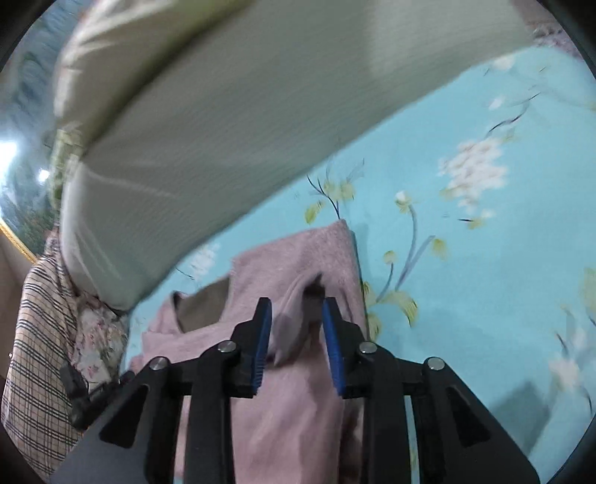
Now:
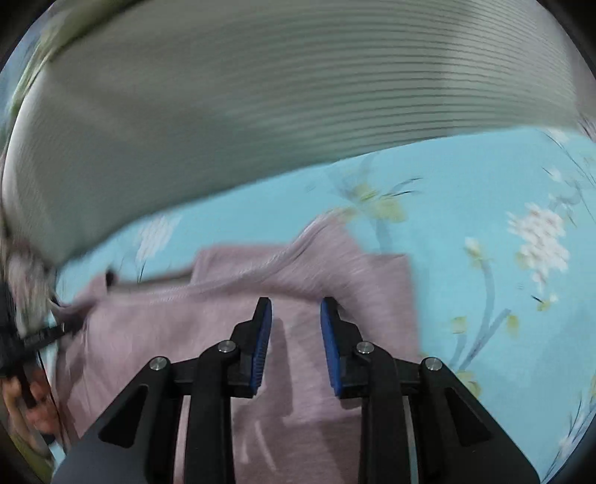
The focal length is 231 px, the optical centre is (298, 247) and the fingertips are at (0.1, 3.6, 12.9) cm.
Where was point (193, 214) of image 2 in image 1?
[226, 237]
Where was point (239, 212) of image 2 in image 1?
[255, 226]
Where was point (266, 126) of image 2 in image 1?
[257, 160]
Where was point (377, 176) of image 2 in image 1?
[339, 170]
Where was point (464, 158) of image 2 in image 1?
[403, 128]
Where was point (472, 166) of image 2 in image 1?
[409, 133]
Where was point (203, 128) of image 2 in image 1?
[216, 175]
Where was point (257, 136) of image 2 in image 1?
[254, 169]
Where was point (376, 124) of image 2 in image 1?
[332, 130]
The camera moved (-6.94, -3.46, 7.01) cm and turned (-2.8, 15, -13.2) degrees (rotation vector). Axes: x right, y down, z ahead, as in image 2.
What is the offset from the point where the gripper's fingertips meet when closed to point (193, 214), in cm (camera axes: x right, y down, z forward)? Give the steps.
Same point in image 1: (226, 237)
Lens distortion: too large to triangulate
Depth by eye ≈ 23.9 cm
Right of the camera ≈ -11.8 cm
Down from the camera ≈ -3.7 cm
From the fingertips = (right, down, depth) - fingertips = (-11.8, -3.7, 23.9) - (0.1, 3.6, 12.9) = (-11.9, -7.3, 11.0) cm
Would closing now pinch that exact spot? no
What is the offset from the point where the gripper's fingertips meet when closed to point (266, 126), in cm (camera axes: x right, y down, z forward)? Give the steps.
Same point in image 1: (257, 160)
Lens distortion: large, but it mostly cancels out here
Without the rotation = (257, 160) rotated by (2.8, -15, 13.2) degrees = (214, 125)
Parallax in x = 214 - 266 = -52 px
Pixels from centre = 214 - 298 = -84 px
Depth = (focal length * move right - pixels from centre * move ahead) / parallax = (231 * (-6.94) - (-84) * 7.01) / (-52) = (-1603.14 - (-588.84)) / (-52) = -1014.3 / (-52) = 19.5 cm
Right of the camera ≈ -3.0 cm
Down from the camera ≈ -11.5 cm
From the fingertips = (right, down, depth) - fingertips = (-3.0, -11.5, 19.5) - (0.1, 3.6, 12.9) = (-3.1, -15.1, 6.6) cm
Would closing now pinch that exact spot? no
